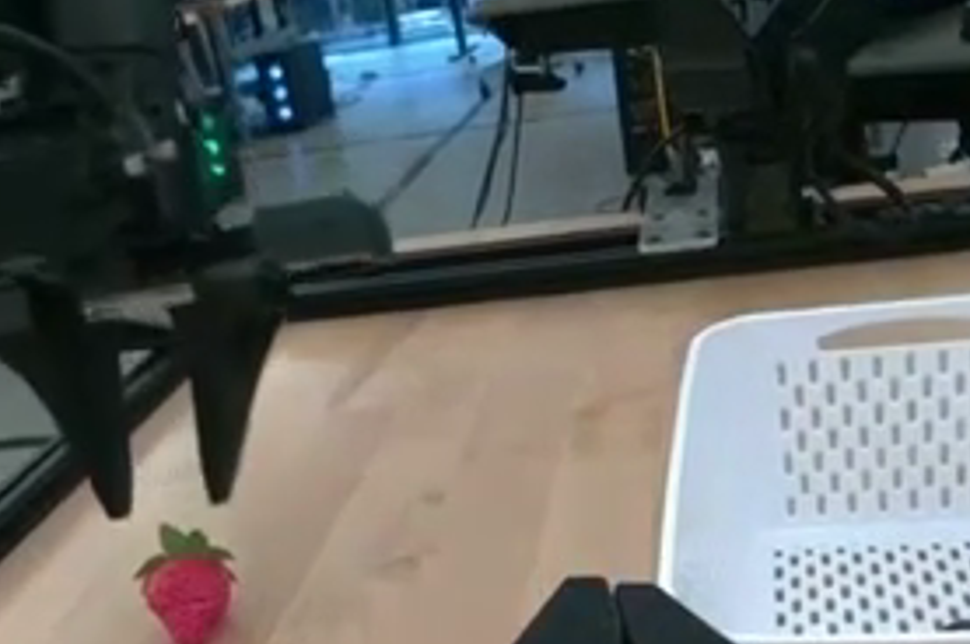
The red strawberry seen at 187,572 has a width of 3.3 centimeters.
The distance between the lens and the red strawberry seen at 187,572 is 41.5 centimeters.
